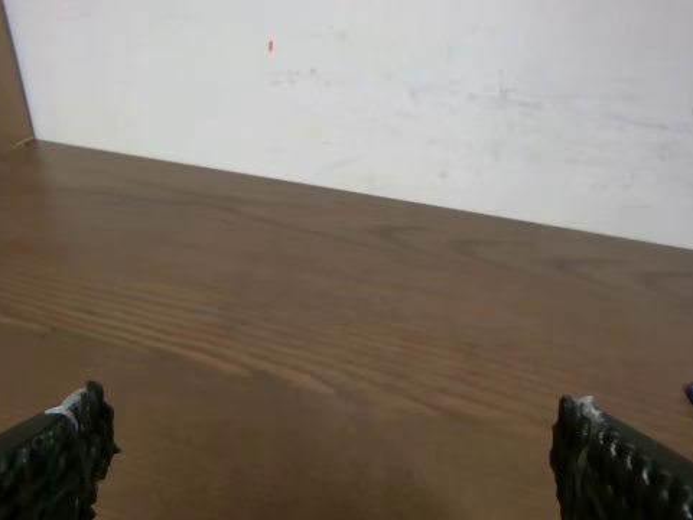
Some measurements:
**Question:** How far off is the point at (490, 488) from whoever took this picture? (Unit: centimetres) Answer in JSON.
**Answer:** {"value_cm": 27.3}

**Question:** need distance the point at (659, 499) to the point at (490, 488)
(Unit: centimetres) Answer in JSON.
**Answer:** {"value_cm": 22.9}

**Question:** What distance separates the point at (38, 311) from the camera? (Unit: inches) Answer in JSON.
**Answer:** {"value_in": 14.1}

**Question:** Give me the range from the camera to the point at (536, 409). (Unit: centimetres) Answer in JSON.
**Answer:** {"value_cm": 33.1}

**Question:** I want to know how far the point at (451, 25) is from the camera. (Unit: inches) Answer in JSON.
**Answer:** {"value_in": 20.1}

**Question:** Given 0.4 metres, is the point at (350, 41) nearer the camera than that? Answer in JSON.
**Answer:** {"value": false}

